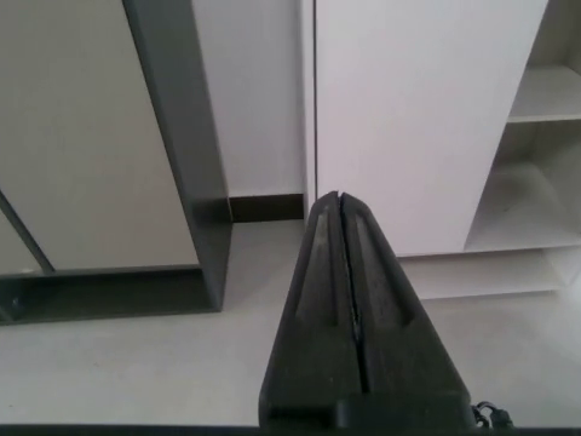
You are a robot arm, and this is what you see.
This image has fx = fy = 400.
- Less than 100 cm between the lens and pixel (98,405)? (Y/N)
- Y
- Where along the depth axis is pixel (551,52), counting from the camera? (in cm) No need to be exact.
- 67 cm
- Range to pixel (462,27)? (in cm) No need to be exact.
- 41 cm
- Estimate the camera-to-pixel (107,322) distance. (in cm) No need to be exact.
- 71 cm
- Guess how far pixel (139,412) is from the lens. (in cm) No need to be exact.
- 60 cm
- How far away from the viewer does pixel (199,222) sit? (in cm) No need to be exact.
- 61 cm
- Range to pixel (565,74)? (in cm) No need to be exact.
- 64 cm
